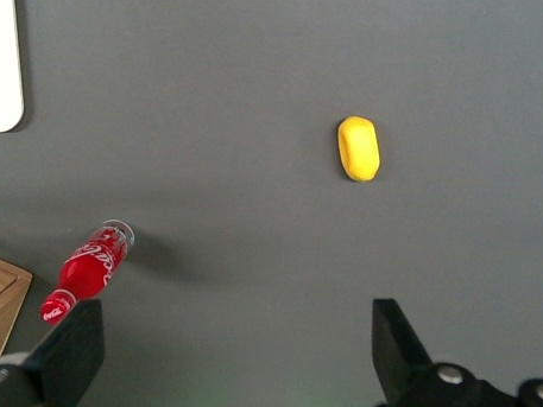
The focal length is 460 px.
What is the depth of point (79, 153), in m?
0.596
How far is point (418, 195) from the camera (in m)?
0.608
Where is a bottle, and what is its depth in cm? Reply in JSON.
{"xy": [87, 269], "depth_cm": 49.9}
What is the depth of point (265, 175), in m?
0.602
